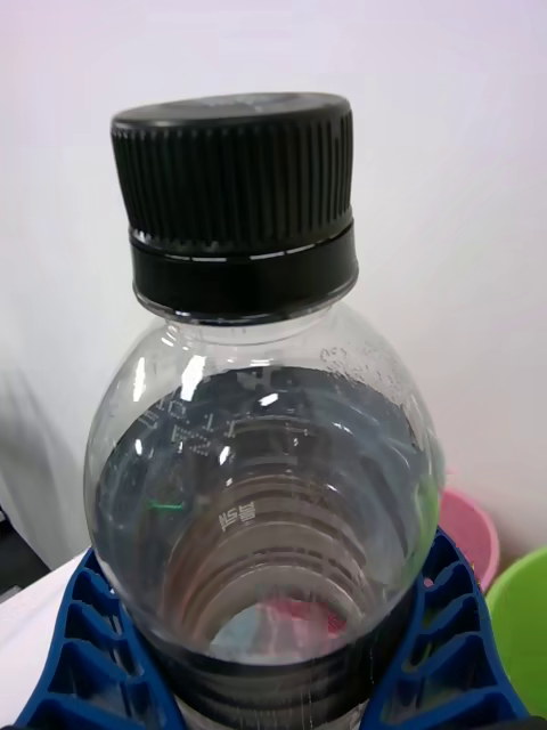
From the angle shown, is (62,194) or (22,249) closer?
(62,194)

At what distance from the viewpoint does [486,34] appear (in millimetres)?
236

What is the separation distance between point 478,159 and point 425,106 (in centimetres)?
4.7

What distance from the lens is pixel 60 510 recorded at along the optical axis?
128.3 cm

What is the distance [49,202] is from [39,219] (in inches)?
2.36

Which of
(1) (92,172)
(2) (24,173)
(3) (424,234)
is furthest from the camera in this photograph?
(2) (24,173)

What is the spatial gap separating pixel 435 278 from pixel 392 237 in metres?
0.042

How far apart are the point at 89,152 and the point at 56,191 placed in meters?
0.127

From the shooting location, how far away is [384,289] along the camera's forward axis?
0.333m

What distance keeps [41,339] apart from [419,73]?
0.851m

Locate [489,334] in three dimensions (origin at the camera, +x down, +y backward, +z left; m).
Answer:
(-0.022, -0.290, -0.143)

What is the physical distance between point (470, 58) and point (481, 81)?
1.4 cm

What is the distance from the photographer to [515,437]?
30.1 centimetres

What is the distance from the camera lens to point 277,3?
31.3cm

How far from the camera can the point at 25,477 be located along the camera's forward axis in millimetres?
1418

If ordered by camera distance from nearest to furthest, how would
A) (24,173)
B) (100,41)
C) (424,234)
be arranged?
(424,234) → (100,41) → (24,173)

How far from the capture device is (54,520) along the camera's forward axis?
4.560 ft

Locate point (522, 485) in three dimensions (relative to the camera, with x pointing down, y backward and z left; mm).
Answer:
(81, -308, -176)

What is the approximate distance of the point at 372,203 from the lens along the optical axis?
317mm

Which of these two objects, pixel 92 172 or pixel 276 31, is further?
pixel 92 172

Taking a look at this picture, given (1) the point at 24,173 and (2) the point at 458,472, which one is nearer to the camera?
(2) the point at 458,472

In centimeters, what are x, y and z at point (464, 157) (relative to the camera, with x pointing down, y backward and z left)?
(-12.5, -26.4, -11.7)

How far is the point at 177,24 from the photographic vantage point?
0.383m
